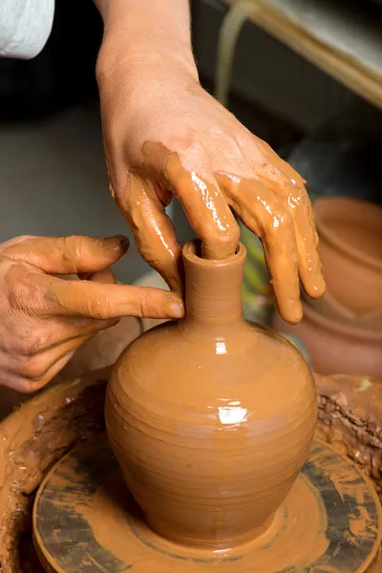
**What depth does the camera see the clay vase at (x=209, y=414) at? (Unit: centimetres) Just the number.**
72

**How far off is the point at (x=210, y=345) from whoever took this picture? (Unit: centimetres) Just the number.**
73

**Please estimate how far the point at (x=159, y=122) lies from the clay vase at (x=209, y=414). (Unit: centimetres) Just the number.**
18

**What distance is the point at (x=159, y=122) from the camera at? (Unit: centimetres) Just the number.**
73

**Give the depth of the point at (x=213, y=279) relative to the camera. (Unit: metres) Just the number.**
0.71

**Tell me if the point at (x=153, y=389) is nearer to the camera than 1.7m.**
Yes.

